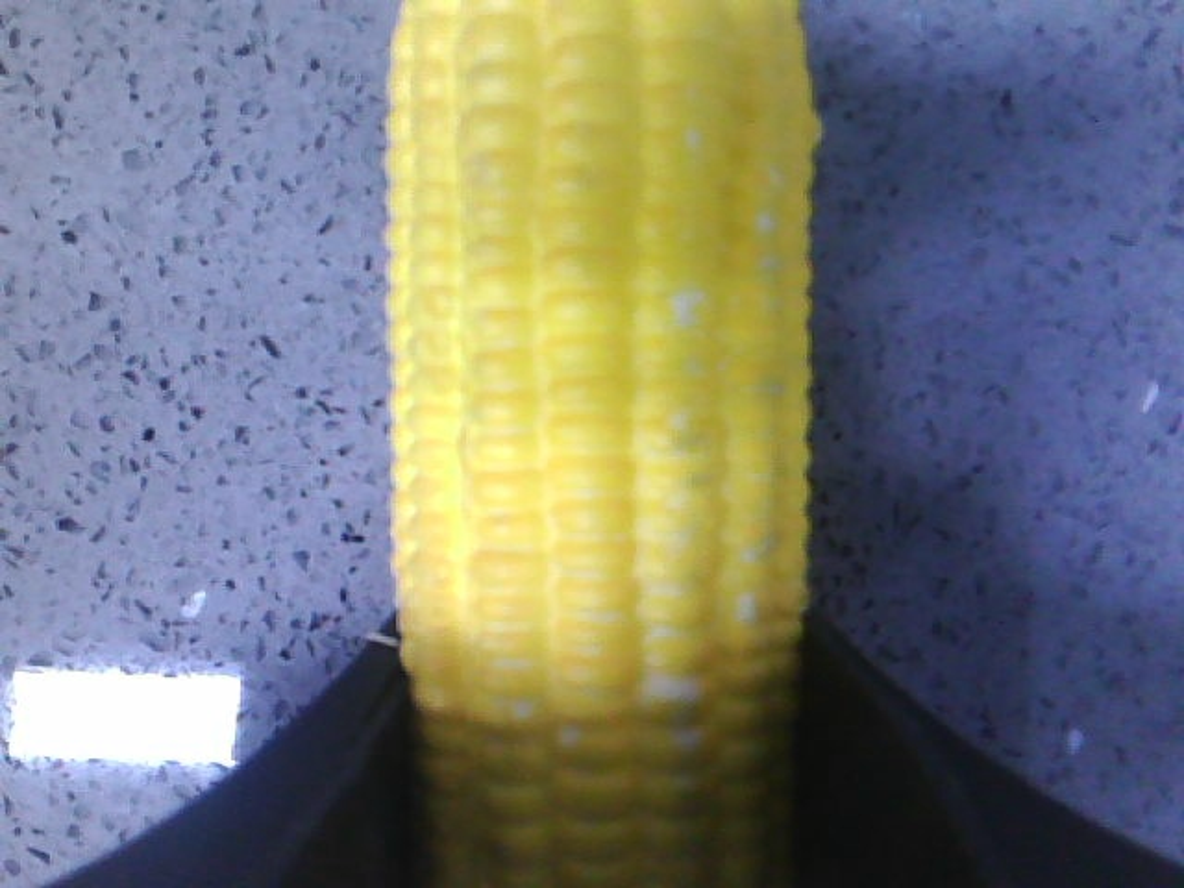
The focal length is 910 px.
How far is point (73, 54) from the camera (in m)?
0.136
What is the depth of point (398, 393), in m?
0.099
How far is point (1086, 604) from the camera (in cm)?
13.5
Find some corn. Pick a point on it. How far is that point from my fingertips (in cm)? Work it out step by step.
Where the fingertips would meet: pixel (609, 672), depth: about 11.7 cm
Corn: pixel (598, 158), depth: about 8.7 cm
Ahead = object depth - fingertip depth = 8.7 - 11.7 = -3.0 cm
Right of the fingertips: about -0.2 cm
Down from the fingertips: about -5.7 cm
Distance = sqrt(ahead^2 + right^2 + down^2) = sqrt((-3.0)^2 + (-0.2)^2 + (-5.7)^2) = 6.4 cm
